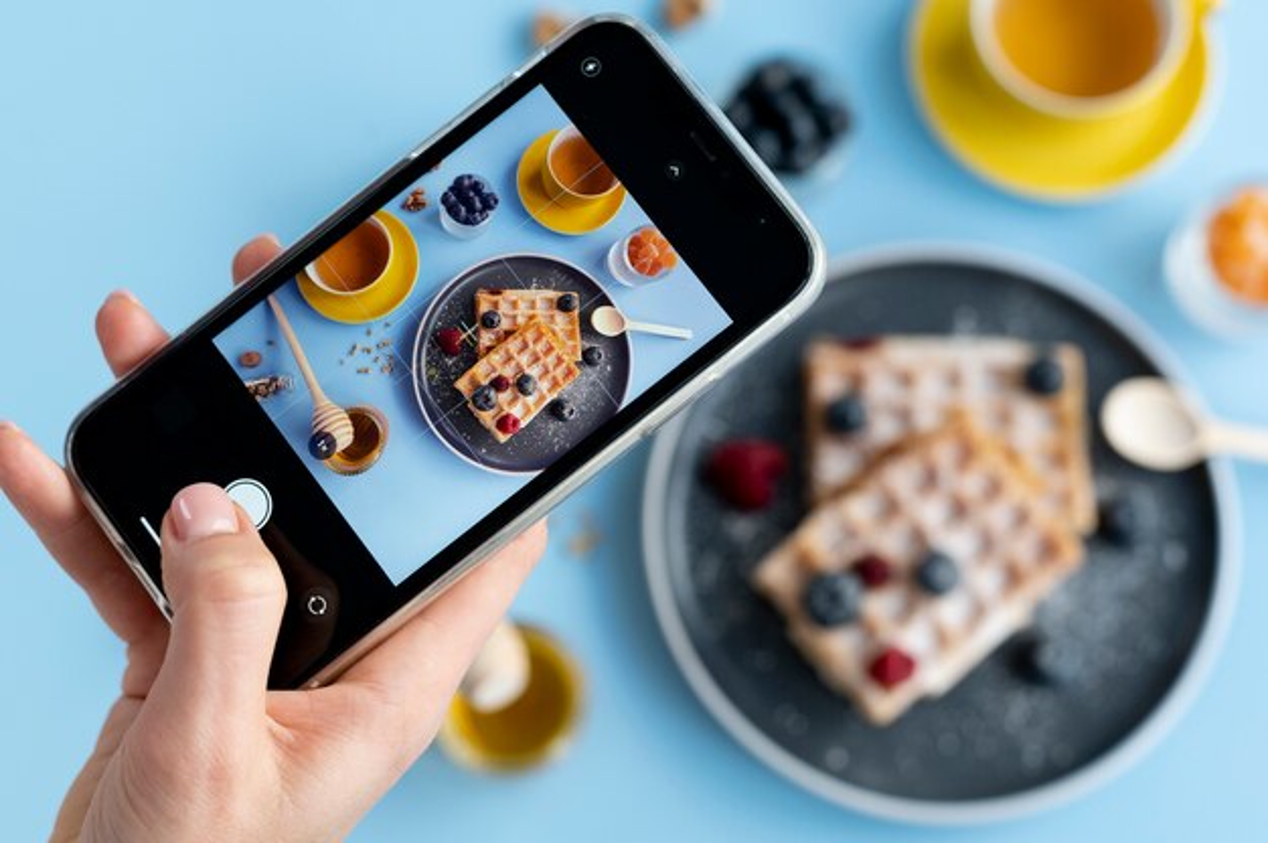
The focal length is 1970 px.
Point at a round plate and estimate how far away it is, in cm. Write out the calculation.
Position in the image: (993, 710)
Edges: (657, 450), (1200, 677)
Apparent span = √((1200 − 657)² + (677 − 450)²) = 589 px
Physical span ≈ 25.6 cm
Depth = focal length × physical span ÷ apparent span = 1970 × 25.6 ÷ 589 = 85.6 cm
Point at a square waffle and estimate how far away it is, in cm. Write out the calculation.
Position in the image: (902, 535)
Edges: (809, 657), (1032, 483)
Apparent span = √((1032 − 809)² + (657 − 483)²) = 283 px
Physical span ≈ 12.2 cm
Depth = focal length × physical span ÷ apparent span = 1970 × 12.2 ÷ 283 = 84.9 cm
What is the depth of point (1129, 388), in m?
0.871
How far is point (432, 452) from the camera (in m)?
0.664
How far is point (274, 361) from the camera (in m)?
0.669
